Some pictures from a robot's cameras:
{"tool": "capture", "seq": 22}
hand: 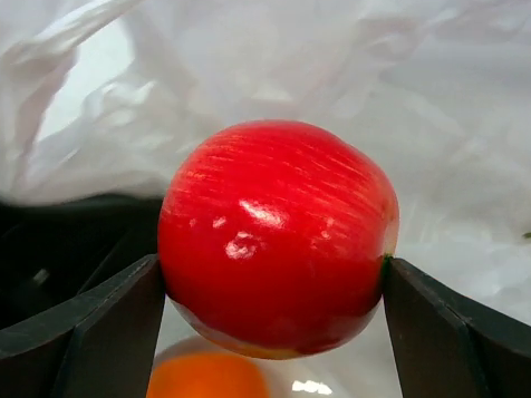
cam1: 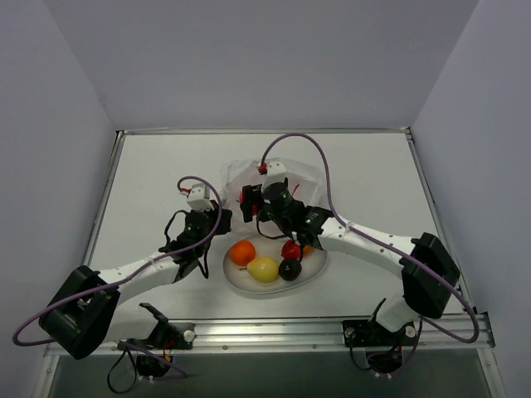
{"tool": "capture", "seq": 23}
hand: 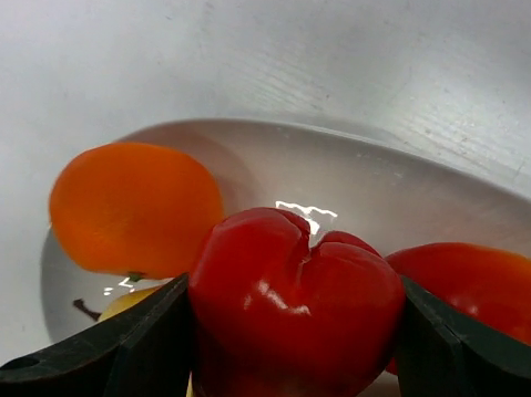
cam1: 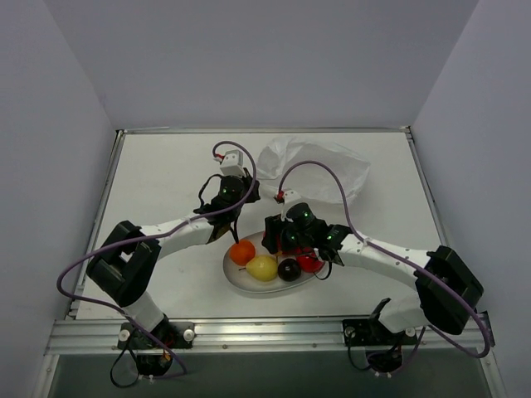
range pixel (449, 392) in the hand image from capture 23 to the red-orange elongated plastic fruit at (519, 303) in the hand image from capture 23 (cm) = 7
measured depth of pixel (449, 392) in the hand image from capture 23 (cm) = 8
